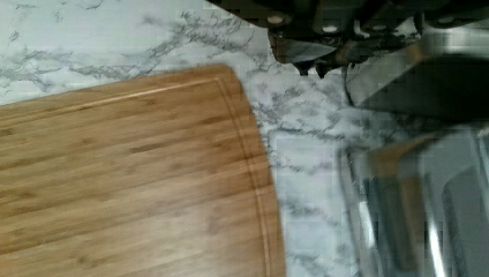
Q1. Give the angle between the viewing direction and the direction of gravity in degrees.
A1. Approx. 11 deg.

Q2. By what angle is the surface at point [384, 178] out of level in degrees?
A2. Approx. 72 deg.

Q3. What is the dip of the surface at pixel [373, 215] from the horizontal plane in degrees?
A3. Approx. 24 deg.

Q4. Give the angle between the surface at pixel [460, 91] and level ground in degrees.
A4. Approx. 86 deg.

